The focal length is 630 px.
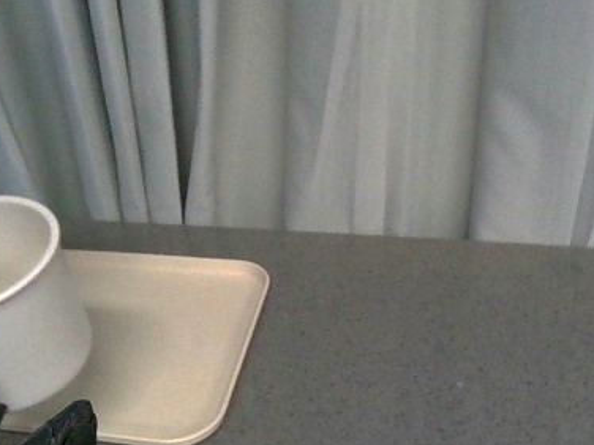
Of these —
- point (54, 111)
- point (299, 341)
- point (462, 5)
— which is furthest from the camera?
point (54, 111)

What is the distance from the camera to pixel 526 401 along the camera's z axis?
1.435 ft

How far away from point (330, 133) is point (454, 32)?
13.9 centimetres

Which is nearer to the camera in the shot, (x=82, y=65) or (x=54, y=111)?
(x=82, y=65)

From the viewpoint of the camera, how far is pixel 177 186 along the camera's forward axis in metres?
0.674

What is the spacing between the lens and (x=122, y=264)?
2.003 feet

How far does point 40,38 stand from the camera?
2.063 ft

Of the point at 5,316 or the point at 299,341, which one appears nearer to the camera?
the point at 5,316

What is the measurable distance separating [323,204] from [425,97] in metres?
0.144

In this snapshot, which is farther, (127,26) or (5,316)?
(127,26)

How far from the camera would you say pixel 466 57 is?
57.9cm

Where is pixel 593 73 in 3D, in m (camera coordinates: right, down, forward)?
(0.240, -0.120, 0.516)

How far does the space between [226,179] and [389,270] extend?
20.0 cm

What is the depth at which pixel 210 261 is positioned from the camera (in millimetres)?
599

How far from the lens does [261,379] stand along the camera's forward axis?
0.464 m

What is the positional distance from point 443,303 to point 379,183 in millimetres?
142

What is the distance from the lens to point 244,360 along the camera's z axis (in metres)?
0.484

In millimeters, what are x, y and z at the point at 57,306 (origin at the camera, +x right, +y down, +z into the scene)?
(-140, 50, 366)

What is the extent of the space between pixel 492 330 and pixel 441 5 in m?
0.282

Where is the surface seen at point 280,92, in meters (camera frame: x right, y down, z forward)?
(-0.015, -0.123, 0.613)

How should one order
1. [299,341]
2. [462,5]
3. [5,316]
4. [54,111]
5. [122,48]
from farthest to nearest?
[54,111], [122,48], [462,5], [299,341], [5,316]

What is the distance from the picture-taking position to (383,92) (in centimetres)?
57.3
